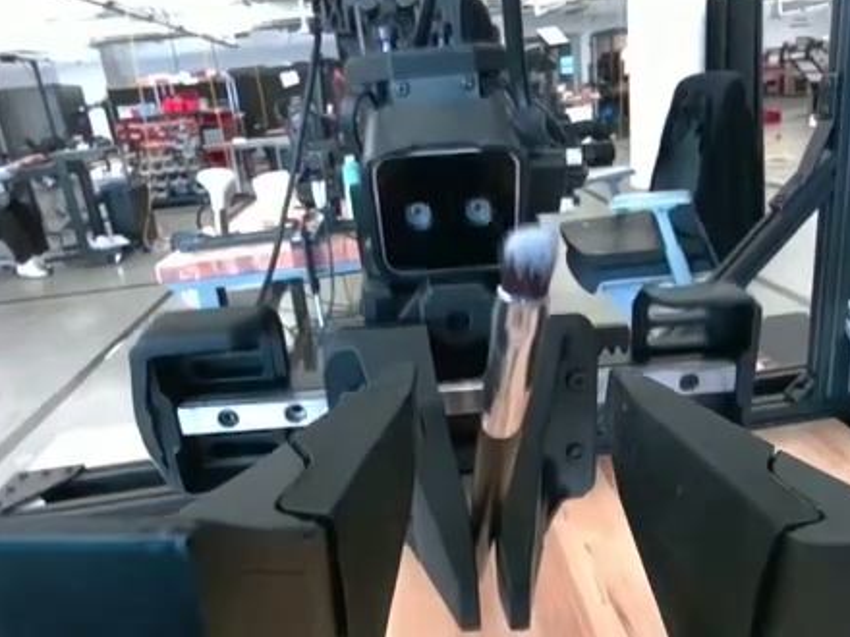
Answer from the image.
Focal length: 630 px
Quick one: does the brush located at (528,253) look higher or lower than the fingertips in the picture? Higher
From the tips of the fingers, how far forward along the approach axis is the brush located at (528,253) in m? Approx. 0.020 m
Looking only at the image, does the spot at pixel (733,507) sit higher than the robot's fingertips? No
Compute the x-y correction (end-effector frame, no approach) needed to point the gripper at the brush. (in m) Right by 0.003 m, up by 0.022 m
